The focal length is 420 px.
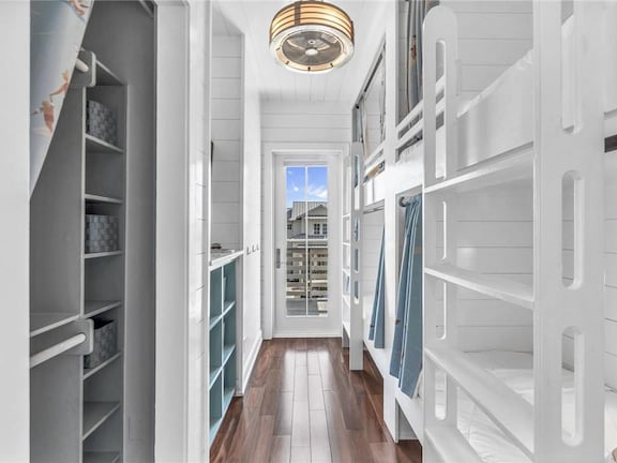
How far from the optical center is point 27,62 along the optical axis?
73 centimetres

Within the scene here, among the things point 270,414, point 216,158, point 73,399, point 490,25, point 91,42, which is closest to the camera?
point 73,399

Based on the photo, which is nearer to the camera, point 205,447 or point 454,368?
point 454,368

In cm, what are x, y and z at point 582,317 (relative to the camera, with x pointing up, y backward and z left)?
(-16, -77, -50)

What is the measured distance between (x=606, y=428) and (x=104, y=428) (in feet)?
6.01

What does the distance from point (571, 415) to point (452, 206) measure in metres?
0.77

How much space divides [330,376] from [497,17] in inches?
106

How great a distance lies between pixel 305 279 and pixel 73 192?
343 cm

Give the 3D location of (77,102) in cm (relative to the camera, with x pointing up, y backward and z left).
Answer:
(45, -145, 80)

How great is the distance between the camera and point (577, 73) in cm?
78

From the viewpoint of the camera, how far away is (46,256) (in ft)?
4.69

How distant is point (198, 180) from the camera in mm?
1835

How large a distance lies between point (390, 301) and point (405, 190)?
2.37 ft

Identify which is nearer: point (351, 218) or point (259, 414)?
point (259, 414)

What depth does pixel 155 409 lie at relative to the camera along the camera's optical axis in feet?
5.36

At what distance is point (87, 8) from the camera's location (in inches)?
40.1

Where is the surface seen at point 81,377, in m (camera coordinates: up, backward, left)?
(-0.49, -1.42, 0.76)

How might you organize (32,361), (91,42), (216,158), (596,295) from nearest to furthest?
(596,295)
(32,361)
(91,42)
(216,158)

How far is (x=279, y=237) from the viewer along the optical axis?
4.69m

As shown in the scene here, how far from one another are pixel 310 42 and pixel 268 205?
2.42 m

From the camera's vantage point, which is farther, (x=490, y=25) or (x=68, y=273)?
(x=490, y=25)

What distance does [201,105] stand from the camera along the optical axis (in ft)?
6.13

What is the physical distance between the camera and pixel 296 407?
9.09ft
